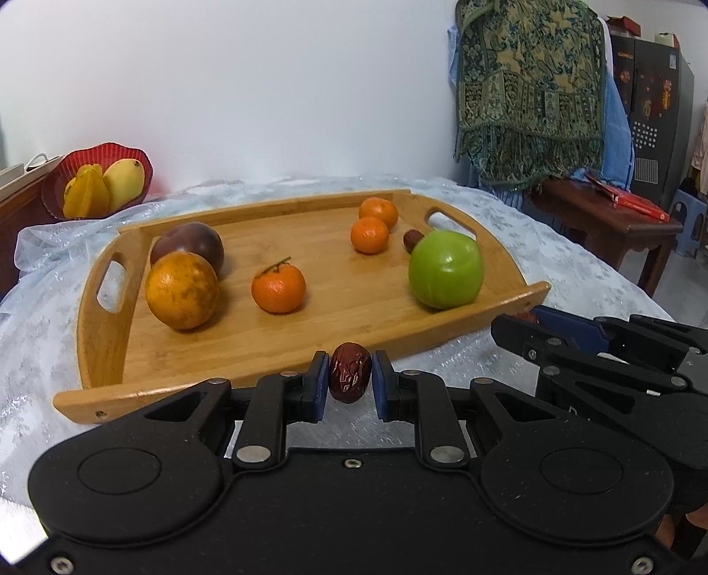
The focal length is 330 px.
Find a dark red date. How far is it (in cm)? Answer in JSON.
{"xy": [350, 364], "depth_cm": 13.5}
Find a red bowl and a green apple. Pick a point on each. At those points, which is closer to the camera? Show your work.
Red bowl: at (109, 152), depth ≈ 48.1 cm
Green apple: at (446, 268), depth ≈ 22.2 cm
Compare the depths: 22.2 < 48.1
Closer: green apple
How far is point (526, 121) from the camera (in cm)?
68.3
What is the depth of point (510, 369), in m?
0.22
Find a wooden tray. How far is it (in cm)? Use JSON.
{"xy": [133, 360], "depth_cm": 18.6}
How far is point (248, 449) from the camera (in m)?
0.06
